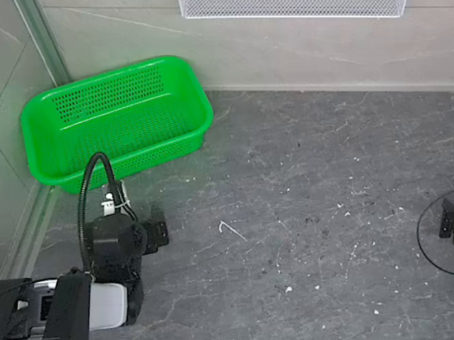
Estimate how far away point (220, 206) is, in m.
1.02
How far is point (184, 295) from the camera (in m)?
0.91
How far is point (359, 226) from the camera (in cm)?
99.9
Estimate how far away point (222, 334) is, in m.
0.86
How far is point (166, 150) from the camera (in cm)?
103.5
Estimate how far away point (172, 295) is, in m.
0.91
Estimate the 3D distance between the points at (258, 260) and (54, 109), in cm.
57.7
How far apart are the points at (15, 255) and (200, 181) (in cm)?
39.7
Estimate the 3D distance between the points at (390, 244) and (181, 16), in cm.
59.8
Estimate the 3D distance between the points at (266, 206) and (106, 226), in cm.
36.1
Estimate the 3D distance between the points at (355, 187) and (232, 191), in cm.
26.0
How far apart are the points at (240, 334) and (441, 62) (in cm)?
75.7
